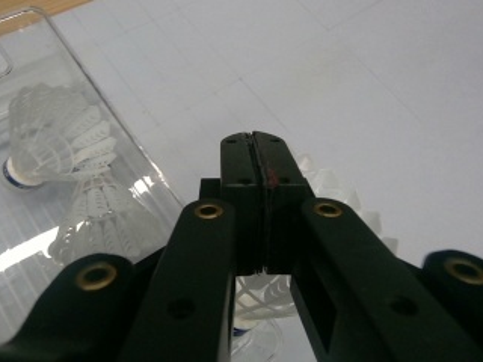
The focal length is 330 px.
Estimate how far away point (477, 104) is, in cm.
33.3
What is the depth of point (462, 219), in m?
0.282
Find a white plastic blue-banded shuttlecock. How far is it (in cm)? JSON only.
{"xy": [62, 142], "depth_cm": 21.1}
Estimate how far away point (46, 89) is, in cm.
19.8
